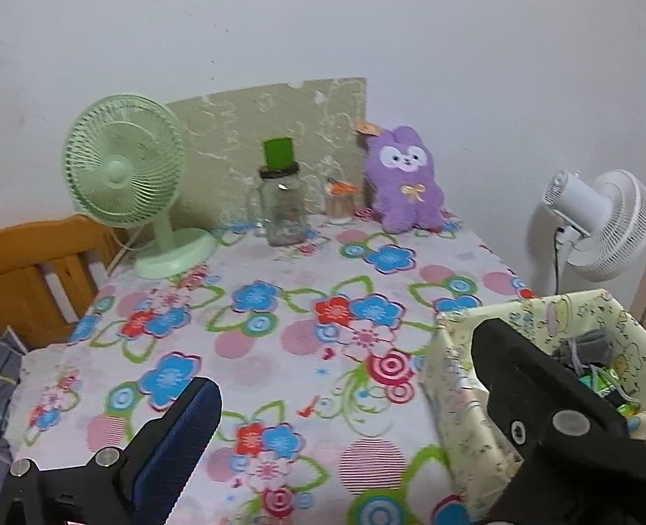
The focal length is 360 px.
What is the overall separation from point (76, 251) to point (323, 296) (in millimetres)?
616

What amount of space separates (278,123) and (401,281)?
0.403m

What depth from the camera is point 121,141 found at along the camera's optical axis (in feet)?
1.450

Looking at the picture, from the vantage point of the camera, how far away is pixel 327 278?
0.538 metres

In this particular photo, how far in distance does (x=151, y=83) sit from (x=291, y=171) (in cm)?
36.1

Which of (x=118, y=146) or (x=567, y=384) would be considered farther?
(x=118, y=146)

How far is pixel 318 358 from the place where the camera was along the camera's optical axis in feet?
1.294

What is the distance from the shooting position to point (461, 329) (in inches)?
11.32

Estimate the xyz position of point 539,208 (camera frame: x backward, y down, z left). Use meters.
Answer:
(-0.825, -0.149, -0.565)

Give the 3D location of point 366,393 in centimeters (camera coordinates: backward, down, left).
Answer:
(-34.3, 13.1, -4.1)

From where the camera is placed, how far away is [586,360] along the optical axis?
247 mm

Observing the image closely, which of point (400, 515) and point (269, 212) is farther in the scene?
point (269, 212)

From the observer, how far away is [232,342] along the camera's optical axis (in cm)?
43.3

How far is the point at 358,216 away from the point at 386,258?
0.186 metres

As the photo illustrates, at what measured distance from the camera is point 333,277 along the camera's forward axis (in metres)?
0.540

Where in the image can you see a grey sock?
(589, 346)

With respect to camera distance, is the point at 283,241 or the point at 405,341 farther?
the point at 283,241

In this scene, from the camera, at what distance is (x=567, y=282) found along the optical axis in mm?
965

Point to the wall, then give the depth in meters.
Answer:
(482, 122), 0.709 meters
